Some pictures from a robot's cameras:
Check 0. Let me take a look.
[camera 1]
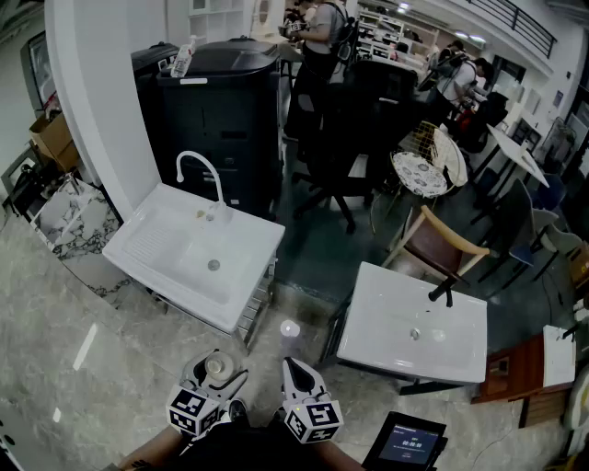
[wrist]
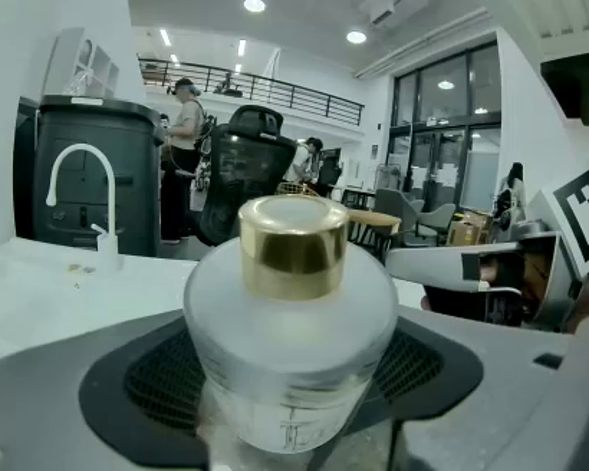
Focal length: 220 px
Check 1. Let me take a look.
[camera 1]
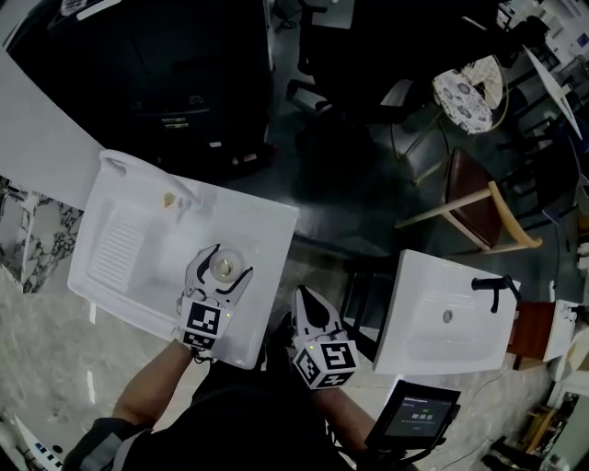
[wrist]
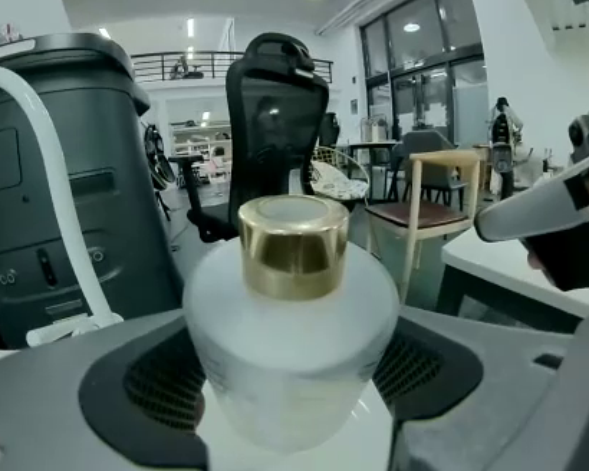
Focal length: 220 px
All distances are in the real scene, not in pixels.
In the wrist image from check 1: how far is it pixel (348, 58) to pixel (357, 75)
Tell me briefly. Around 63cm, point to point.
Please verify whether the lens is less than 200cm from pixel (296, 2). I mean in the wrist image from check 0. No
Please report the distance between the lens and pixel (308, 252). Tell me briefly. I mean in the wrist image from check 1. Estimated at 6cm.
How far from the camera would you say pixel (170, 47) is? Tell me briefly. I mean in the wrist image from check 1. Maybe 363cm.
